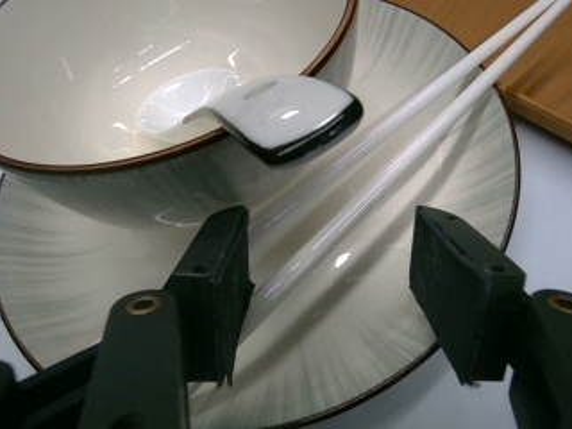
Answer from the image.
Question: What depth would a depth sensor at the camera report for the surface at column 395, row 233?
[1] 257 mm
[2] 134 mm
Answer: 2

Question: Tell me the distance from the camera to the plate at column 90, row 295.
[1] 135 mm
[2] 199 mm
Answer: 1

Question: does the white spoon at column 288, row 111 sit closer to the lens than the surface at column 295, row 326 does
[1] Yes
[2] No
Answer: 1

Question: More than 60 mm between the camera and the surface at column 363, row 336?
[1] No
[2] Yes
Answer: 2

